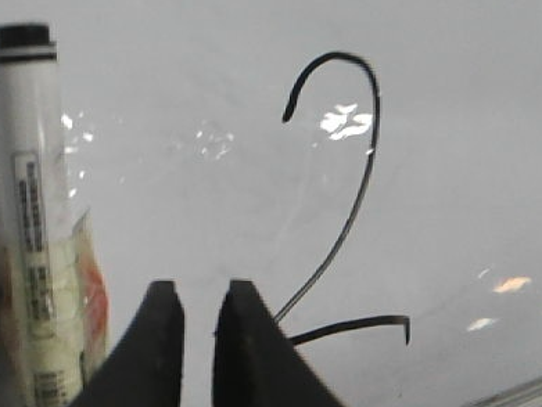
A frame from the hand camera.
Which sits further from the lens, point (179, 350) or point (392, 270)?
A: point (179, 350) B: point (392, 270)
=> B: point (392, 270)
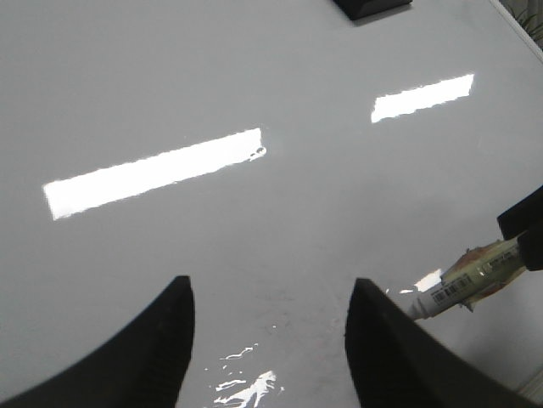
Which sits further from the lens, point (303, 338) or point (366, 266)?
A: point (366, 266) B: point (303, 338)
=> A: point (366, 266)
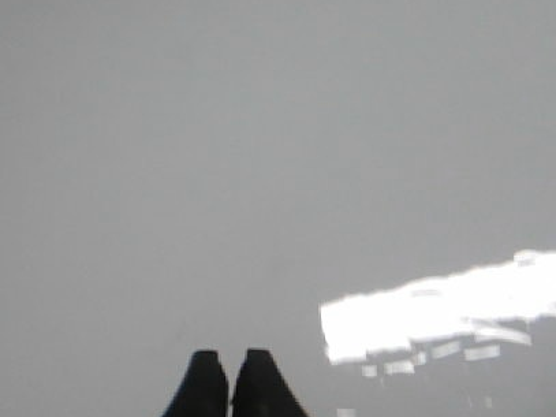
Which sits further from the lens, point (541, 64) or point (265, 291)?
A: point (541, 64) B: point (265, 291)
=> A: point (541, 64)
